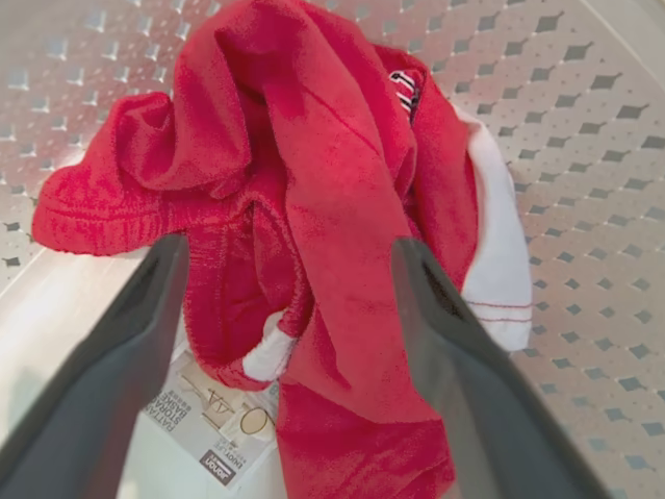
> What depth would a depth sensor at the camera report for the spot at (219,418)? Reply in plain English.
I'd say 22.6cm.
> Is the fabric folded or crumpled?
Crumpled
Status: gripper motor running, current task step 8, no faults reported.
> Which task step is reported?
Step 8
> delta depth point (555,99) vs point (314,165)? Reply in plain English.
About 2.9cm further away.
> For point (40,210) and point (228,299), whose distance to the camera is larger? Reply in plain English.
Point (228,299) is further away.
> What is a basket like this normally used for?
It is used for storing and carrying household items such as laundry.
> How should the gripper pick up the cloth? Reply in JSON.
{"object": "red cloth", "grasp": "pinch a raised fold", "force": "gentle but firm", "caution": "lift slowly so it doesn't snag on the basket"}
